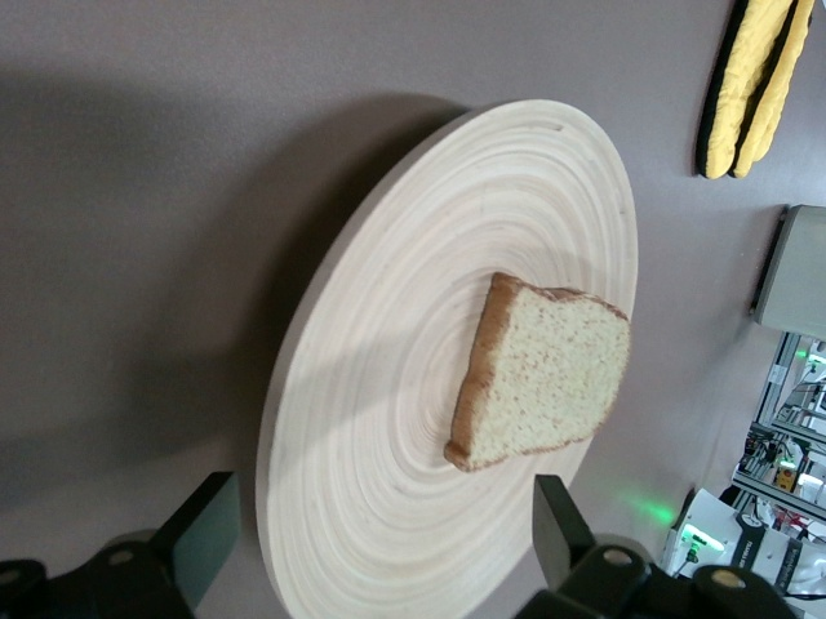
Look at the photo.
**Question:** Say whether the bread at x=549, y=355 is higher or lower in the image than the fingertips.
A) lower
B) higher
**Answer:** B) higher

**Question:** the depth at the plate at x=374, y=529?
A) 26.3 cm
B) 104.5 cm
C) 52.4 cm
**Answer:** A) 26.3 cm

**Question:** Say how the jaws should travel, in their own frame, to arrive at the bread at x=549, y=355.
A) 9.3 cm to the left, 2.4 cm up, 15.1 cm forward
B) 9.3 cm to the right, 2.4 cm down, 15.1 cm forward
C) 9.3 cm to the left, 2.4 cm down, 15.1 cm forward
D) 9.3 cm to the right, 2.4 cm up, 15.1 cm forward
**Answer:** D) 9.3 cm to the right, 2.4 cm up, 15.1 cm forward

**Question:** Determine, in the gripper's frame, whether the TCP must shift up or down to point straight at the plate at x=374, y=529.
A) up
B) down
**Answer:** B) down

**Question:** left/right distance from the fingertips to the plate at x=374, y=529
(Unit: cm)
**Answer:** 1.2 cm to the left

